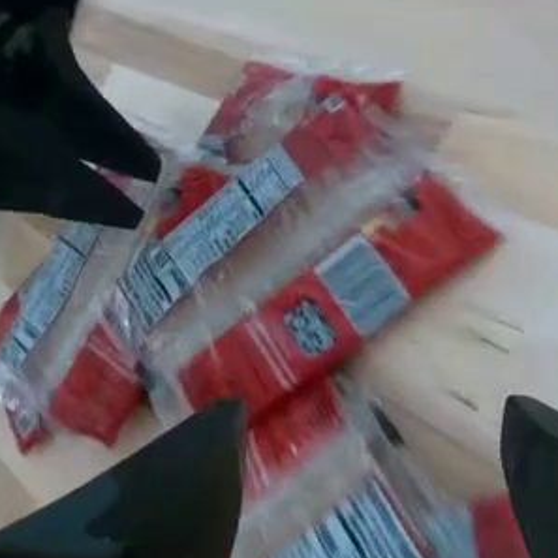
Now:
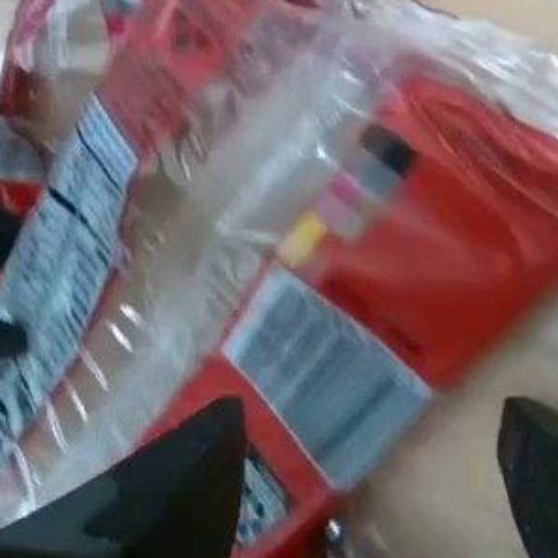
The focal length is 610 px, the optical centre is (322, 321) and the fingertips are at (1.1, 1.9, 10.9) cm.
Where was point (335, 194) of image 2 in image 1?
[390, 212]
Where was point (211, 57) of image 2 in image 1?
[346, 146]
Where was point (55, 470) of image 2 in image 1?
[195, 322]
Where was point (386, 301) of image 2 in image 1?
[399, 258]
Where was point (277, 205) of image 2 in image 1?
[364, 211]
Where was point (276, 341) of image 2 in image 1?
[345, 266]
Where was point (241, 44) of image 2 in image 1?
[361, 145]
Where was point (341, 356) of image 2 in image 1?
[375, 276]
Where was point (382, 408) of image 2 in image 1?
[388, 300]
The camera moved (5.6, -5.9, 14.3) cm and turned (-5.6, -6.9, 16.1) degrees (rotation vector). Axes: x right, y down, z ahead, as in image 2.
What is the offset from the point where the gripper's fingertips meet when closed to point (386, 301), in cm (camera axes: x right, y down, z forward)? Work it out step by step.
Match in image 1: (399, 258)
Lens distortion: small
With the camera's turn undone = (399, 258) rotated by (5.6, 6.9, -16.1) degrees = (446, 165)
Disparity in y = 165 - 301 = -136 px
Pixels from centre = 165 - 321 = -156 px
Depth = (focal length · move down - pixels from centre · move ahead) / disparity = (610 · (-5.9) - (-156) · 14.3) / (-136) = (-3599 - (-2230.8)) / (-136) = -1368.2 / (-136) = 10.1 cm
Right of the camera = (x - centre x) · depth / focal length = (386 - 322) · 10.1 / 610 = 1.1 cm
Down from the camera = (y - centre y) · depth / focal length = (301 - 321) · 10.1 / 610 = -0.3 cm
From the fingertips = (right, down, depth) - fingertips = (1.1, -0.3, 10.1) - (1.1, 1.9, 10.9) = (0.0, -2.2, -0.8) cm
Is that point where the fingertips would close? no
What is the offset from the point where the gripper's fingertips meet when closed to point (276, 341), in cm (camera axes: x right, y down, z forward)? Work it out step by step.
Match in image 1: (345, 266)
Lens distortion: small
With the camera's turn undone = (345, 266) rotated by (5.6, 6.9, -16.1) degrees = (394, 190)
Disparity in y = 190 - 341 = -151 px
Pixels from centre = 190 - 321 = -131 px
Depth = (focal length · move down - pixels from centre · move ahead) / disparity = (610 · (-5.9) - (-131) · 14.3) / (-151) = (-3599 - (-1873.3)) / (-151) = -1725.7 / (-151) = 11.4 cm
Right of the camera = (x - centre x) · depth / focal length = (276 - 322) · 11.4 / 610 = -0.9 cm
Down from the camera = (y - centre y) · depth / focal length = (341 - 321) · 11.4 / 610 = 0.4 cm
From the fingertips = (right, down, depth) - fingertips = (-0.9, 0.4, 11.4) - (1.1, 1.9, 10.9) = (-2.0, -1.5, 0.5) cm
Is that point where the fingertips would close? maybe
